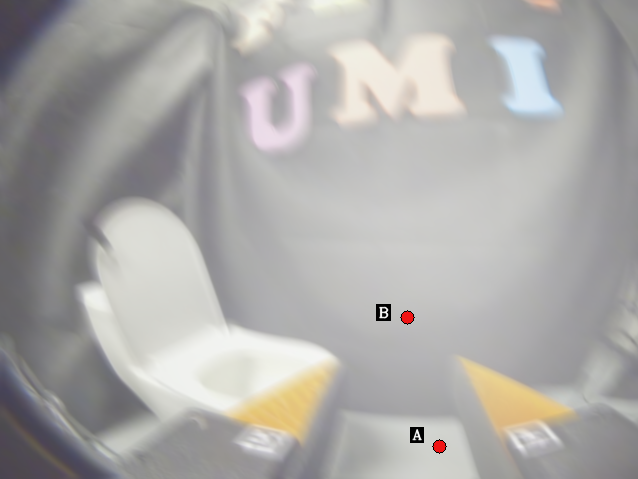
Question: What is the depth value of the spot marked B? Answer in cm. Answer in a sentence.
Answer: From the viewpoint of this photo, the spot marked B is 74.6 cm away.

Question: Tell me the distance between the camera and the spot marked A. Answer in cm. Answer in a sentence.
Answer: The spot marked A is at a depth of 60.1 cm.

